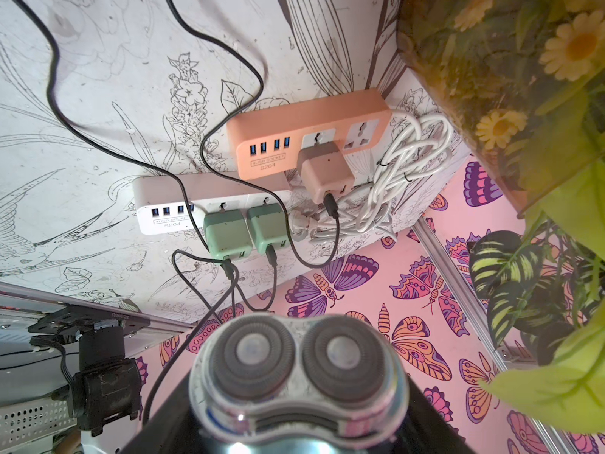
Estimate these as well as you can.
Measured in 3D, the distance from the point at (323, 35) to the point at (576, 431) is 0.236 m.
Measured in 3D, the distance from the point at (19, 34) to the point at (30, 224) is 0.168 m.
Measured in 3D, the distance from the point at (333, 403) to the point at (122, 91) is 0.211 m.
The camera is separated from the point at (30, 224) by 0.227 m.
